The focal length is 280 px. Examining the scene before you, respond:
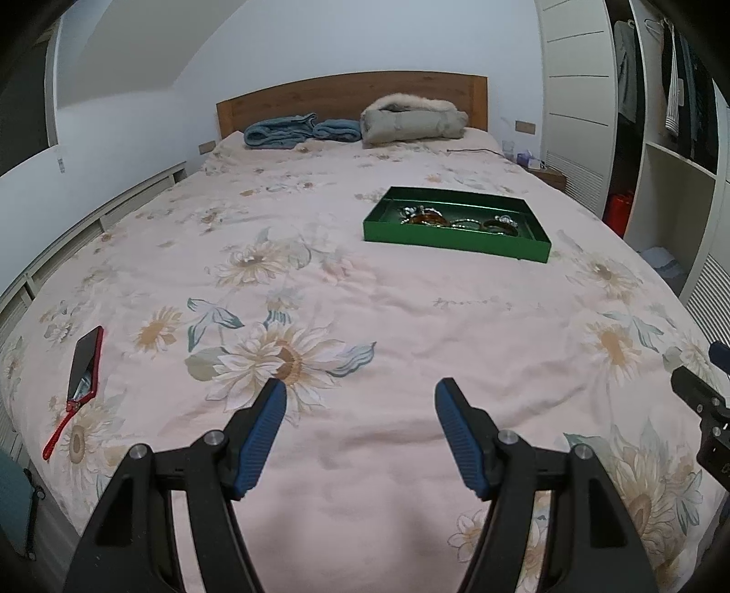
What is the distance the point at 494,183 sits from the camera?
711mm

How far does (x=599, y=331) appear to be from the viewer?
242mm

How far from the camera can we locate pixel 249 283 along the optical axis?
36.5 cm

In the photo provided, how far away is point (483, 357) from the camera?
0.245 m

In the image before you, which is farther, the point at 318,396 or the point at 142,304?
the point at 142,304

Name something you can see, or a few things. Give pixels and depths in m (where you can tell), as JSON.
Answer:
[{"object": "red hand mirror", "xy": [82, 370]}, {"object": "fur-trimmed grey coat", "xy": [411, 120], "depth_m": 1.141}, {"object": "shallow green tray", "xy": [456, 241], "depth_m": 0.395}]

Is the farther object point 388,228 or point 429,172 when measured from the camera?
point 429,172

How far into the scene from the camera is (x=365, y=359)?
0.253 meters

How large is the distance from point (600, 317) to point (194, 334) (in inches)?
19.68

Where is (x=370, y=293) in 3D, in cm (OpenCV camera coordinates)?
(1.0, -1.6, 33.0)

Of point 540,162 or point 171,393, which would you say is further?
point 540,162

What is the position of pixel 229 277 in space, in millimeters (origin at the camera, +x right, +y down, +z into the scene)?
(-196, -45, 383)

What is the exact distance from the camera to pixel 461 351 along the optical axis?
0.832ft

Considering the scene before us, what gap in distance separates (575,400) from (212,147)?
2.443 metres

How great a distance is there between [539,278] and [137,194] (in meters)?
2.193

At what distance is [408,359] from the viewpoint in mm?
251

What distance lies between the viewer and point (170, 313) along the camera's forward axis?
0.326 metres

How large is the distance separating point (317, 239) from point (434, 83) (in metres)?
1.667
